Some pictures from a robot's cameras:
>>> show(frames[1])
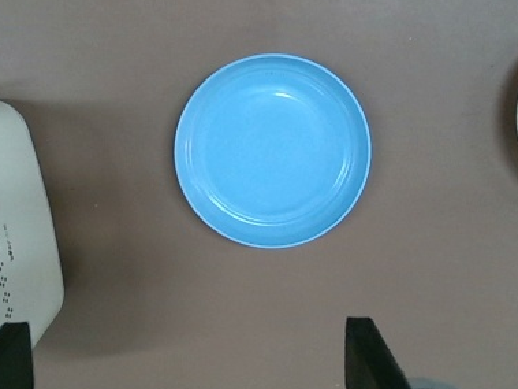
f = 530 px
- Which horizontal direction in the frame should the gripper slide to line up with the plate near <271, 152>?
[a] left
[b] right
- b
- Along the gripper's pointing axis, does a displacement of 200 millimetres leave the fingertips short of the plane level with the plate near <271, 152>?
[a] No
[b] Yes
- b
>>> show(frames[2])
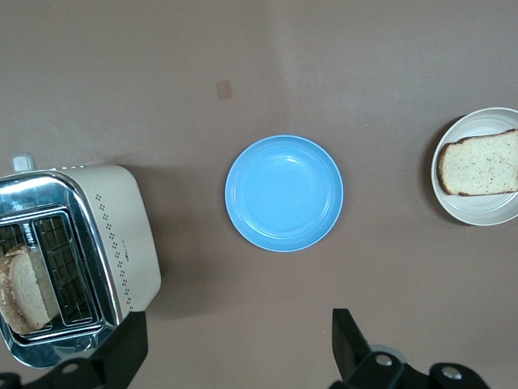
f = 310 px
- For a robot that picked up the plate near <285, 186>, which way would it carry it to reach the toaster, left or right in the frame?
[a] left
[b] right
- a
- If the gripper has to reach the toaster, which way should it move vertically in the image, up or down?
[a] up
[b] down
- a
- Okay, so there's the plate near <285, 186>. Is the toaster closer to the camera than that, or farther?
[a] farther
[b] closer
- b
